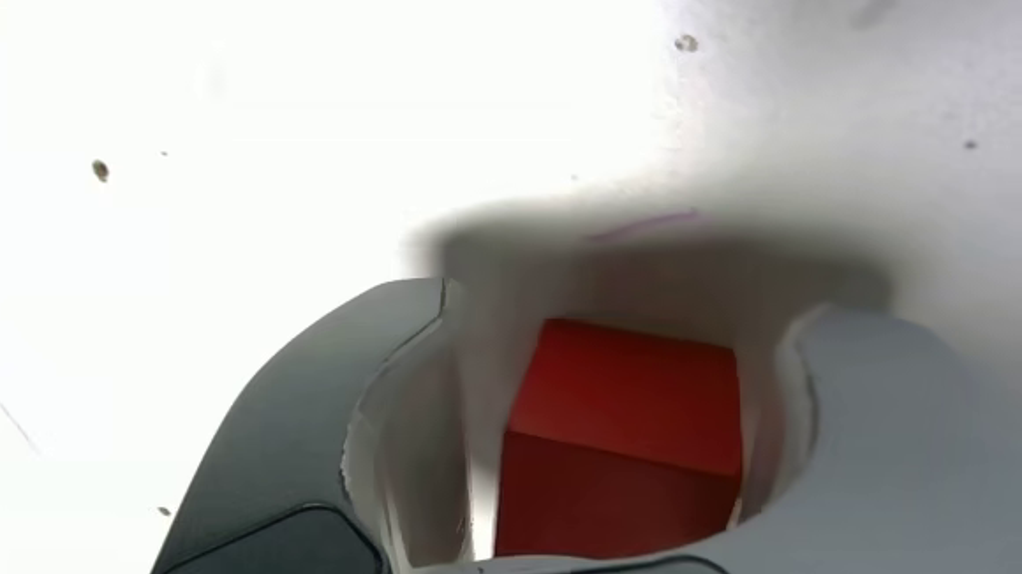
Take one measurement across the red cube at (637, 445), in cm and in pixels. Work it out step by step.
Physical size ≈ 3.8 cm
Edge pixels: (507, 436), (740, 453)
Apparent size = √((740 - 507)² + (453 - 436)²) = 234 px
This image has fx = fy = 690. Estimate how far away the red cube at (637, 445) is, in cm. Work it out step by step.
Depth = focal length × physical size / apparent size = 690 × 3.8 / 234 = 11.2 cm
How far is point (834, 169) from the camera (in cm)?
11.8
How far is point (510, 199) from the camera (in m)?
0.138
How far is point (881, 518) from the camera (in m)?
0.063
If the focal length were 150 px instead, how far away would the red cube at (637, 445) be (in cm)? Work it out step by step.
Depth = focal length × physical size / apparent size = 150 × 3.8 / 234 = 2.4 cm
